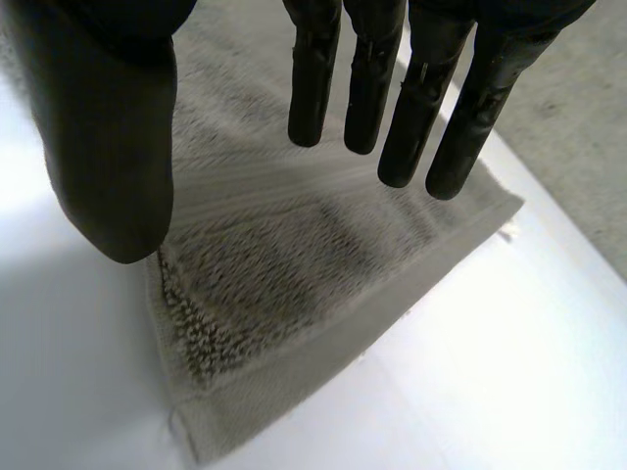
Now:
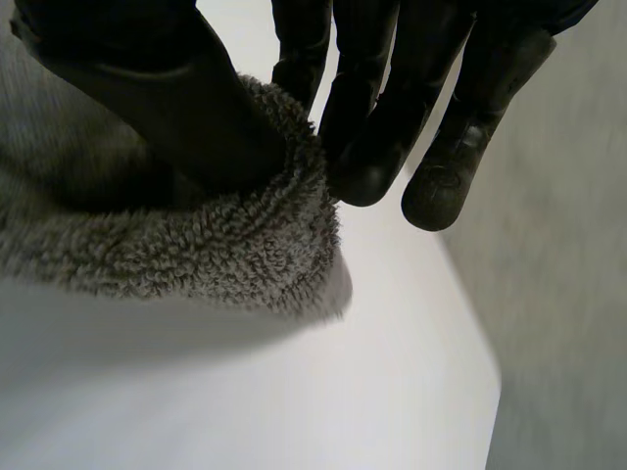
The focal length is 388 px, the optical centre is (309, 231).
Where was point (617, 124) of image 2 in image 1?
out of view
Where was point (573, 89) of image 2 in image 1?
out of view
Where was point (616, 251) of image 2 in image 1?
out of view
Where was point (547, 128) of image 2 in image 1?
out of view
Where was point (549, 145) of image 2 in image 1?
out of view
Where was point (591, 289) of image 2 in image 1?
out of view
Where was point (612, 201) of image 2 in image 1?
out of view
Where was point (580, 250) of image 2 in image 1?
out of view
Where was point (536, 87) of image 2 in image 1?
out of view
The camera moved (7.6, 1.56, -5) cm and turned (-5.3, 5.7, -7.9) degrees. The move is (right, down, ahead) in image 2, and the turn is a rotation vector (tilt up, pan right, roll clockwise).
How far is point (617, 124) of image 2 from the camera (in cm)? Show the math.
Match in image 1: out of view, so can't triangulate
Depth ~ 52.0 cm
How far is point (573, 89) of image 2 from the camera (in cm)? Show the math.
Match in image 1: out of view, so can't triangulate
Depth ~ 53.9 cm
